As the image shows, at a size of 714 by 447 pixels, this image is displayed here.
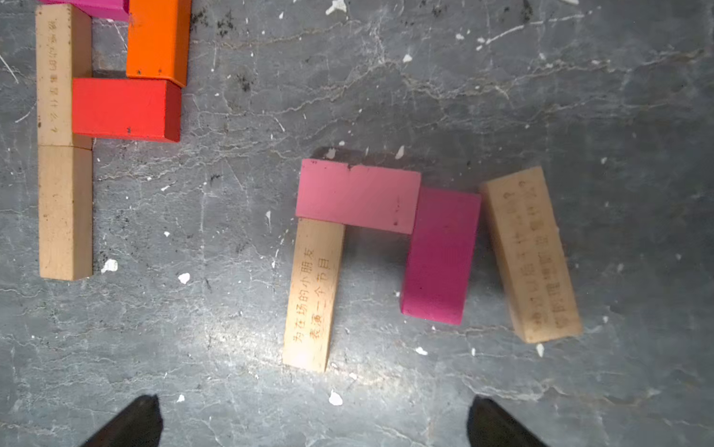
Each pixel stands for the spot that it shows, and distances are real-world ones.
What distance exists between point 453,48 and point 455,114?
31 millimetres

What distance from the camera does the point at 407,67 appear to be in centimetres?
17.3

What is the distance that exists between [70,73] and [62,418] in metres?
0.21

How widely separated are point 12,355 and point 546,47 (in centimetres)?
37.0

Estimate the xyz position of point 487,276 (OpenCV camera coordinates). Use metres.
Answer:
(0.067, 0.026, 0.176)

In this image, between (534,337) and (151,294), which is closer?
(534,337)

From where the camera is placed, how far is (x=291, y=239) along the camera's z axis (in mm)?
179

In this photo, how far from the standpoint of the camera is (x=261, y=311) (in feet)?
0.60

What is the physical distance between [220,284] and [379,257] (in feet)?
0.31

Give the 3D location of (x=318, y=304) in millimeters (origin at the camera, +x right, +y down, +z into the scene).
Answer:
(-21, 40, 166)

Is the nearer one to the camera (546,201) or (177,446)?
(546,201)

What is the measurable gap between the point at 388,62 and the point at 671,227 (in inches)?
6.14

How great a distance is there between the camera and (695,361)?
6.86 inches

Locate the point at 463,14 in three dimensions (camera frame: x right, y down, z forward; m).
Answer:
(0.052, -0.098, 0.171)

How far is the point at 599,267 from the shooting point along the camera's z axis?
17.4cm

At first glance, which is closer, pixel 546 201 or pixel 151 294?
pixel 546 201

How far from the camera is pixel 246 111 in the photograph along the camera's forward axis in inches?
6.96

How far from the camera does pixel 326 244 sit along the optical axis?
0.539 feet

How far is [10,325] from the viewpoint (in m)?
0.19

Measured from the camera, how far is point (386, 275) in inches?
7.00

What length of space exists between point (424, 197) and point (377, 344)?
80 millimetres
